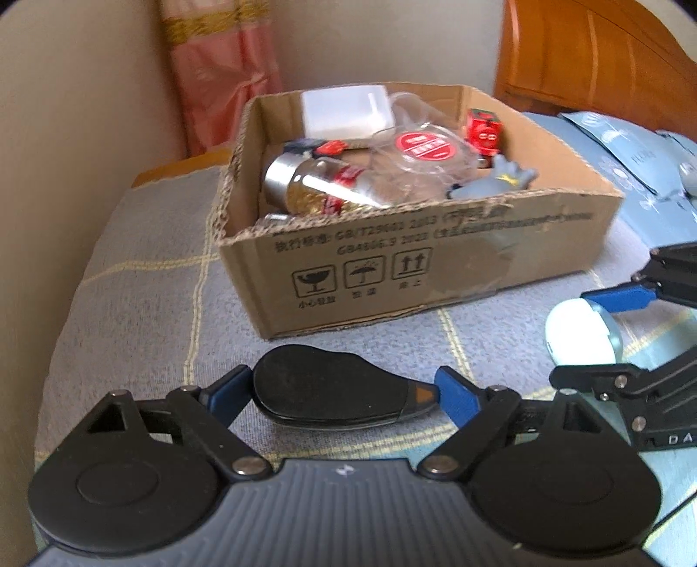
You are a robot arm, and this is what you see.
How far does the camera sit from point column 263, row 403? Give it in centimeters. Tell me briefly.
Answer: 13.2 cm, roughly.
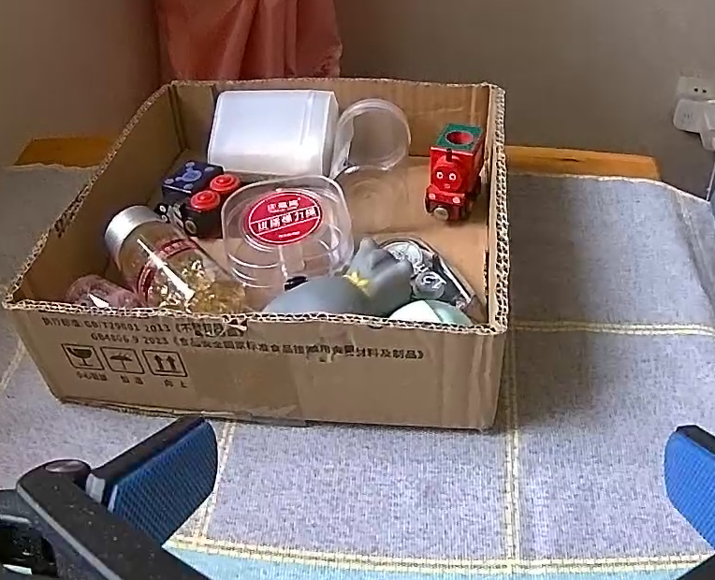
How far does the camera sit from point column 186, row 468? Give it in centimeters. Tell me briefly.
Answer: 12.1 cm, roughly.
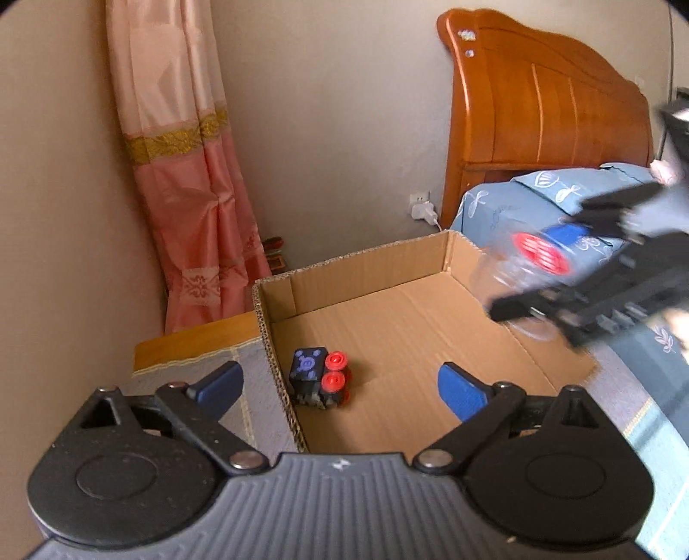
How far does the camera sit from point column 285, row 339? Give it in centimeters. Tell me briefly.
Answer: 33.4 cm, roughly.
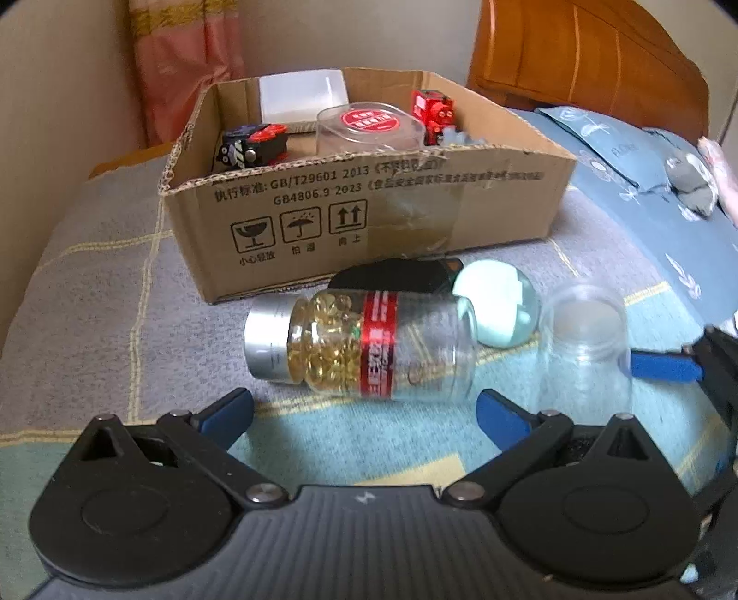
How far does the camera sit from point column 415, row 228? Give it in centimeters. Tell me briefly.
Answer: 19.2 cm, roughly.
